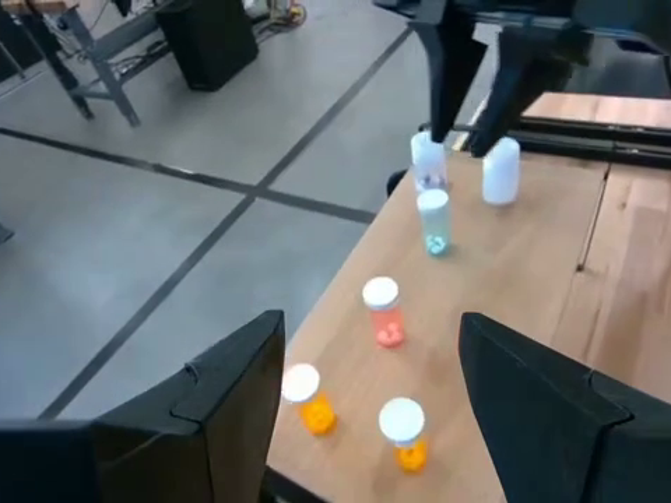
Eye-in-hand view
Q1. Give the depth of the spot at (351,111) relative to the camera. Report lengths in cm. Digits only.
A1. 262.8

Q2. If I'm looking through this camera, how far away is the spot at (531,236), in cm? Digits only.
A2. 41.5

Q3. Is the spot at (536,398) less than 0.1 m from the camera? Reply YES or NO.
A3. YES.

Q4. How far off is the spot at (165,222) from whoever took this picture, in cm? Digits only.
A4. 226.0

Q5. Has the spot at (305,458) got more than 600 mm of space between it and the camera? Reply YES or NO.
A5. NO.

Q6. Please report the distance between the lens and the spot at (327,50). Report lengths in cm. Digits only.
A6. 331.1

